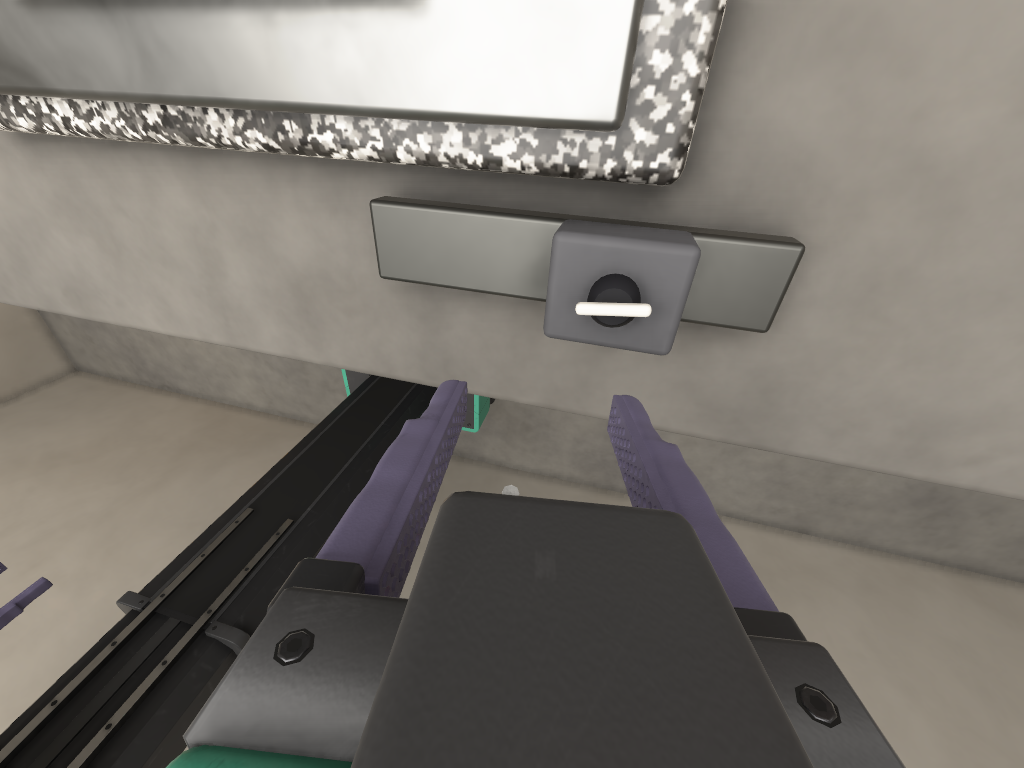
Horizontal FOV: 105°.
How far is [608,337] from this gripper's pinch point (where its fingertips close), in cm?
4.7

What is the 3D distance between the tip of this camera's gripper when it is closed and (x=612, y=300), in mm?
53

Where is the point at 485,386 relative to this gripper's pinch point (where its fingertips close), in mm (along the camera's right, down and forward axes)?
(-31, -7, 129)

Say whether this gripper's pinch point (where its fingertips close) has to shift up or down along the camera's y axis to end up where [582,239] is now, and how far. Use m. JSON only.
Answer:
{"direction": "up", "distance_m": 0.069}

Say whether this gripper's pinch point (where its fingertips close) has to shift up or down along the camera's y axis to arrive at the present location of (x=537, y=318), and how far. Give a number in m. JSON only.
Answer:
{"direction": "up", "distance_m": 0.052}

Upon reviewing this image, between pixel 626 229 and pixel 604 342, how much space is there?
50 mm

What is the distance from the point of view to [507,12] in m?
0.151

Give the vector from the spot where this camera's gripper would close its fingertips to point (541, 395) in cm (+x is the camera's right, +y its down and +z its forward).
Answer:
(1.1, -0.1, 12.0)

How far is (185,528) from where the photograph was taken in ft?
3.867

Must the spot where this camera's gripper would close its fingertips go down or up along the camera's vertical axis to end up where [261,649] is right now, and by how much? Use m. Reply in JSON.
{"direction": "down", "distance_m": 0.025}

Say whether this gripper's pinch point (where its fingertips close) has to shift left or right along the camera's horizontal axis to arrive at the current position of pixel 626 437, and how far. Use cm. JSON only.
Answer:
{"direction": "right", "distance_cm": 2.9}

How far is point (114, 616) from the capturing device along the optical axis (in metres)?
0.969

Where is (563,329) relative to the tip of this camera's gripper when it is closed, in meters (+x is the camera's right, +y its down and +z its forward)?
(0.013, -0.035, 0.016)

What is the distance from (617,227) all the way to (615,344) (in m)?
0.052

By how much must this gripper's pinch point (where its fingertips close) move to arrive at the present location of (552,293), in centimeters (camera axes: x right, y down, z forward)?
(0.7, -5.0, 0.9)

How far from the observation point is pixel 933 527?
1.143 metres

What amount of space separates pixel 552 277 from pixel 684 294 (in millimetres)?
55

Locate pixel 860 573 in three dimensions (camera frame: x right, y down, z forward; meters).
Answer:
(1.034, 0.562, 1.166)

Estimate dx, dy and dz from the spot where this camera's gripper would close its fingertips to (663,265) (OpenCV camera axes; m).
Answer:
(0.050, -0.057, -0.010)

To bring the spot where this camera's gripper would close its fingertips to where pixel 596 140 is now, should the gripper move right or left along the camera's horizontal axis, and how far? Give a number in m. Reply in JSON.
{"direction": "right", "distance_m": 0.026}
